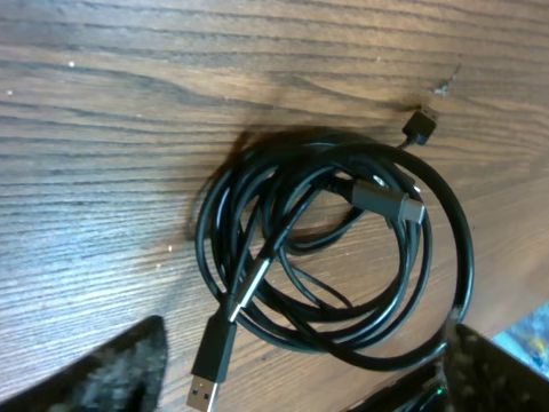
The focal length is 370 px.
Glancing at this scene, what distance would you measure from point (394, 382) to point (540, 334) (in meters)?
0.668

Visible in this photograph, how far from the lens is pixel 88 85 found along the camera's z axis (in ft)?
0.427

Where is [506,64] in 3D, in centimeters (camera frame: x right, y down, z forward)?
(16.2, -9.9, 24.4)

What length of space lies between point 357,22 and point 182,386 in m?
0.232

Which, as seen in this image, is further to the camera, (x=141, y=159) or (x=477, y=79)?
(x=477, y=79)

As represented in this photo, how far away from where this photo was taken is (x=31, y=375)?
0.585ft

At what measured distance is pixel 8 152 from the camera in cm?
12.9

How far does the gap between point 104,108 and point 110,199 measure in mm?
37

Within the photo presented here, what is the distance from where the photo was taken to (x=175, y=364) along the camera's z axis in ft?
0.742

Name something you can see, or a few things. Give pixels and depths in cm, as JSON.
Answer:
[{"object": "small black plug", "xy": [424, 121], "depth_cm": 20.9}, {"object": "silver-tipped plug", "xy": [209, 383], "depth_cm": 15.8}]

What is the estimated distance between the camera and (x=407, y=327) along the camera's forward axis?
39.6cm

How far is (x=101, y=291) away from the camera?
0.174 meters

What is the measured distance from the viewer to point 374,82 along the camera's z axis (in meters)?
0.192

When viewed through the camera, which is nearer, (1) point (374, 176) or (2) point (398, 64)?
(1) point (374, 176)

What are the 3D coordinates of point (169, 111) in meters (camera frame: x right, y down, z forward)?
(-0.040, -0.036, 0.148)

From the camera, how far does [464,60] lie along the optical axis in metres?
0.219

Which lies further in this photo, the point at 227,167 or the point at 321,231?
the point at 321,231

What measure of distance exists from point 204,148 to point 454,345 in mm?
122
